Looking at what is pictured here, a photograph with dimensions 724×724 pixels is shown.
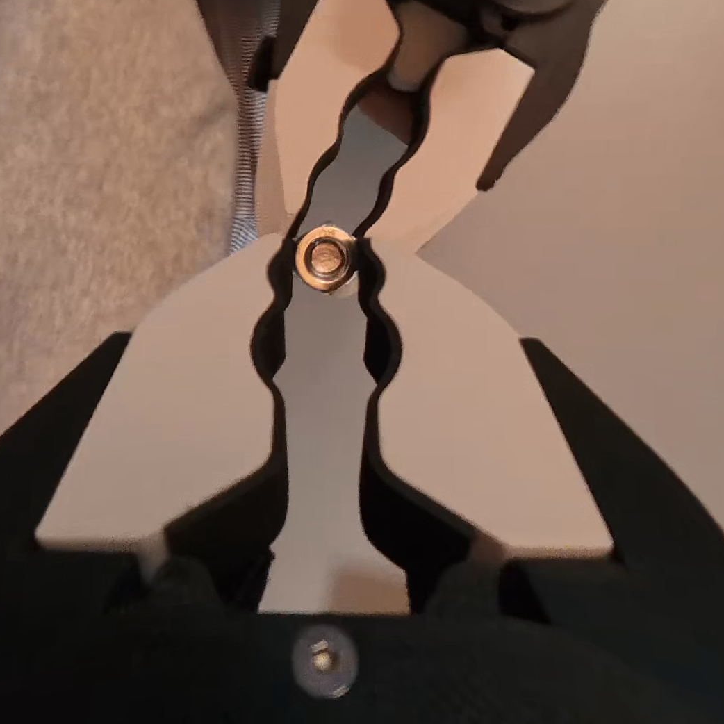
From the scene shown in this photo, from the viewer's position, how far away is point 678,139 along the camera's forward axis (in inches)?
11.45

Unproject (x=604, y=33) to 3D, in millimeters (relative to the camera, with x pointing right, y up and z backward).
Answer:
(130, 180, -282)

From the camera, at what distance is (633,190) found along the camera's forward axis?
296mm

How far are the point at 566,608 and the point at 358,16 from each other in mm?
158

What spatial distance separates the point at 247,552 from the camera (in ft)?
0.257

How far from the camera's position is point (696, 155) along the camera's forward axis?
11.49 inches

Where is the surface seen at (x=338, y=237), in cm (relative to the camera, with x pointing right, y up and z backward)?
(-0.6, 3.4, -13.7)

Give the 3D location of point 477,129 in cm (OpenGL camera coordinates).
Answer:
(3.5, 7.4, -16.4)

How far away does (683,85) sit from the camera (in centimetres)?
28.6

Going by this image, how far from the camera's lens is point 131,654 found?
0.179ft

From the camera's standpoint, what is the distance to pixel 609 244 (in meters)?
0.300

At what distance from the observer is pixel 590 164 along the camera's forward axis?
294mm

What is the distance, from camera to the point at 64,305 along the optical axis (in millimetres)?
256
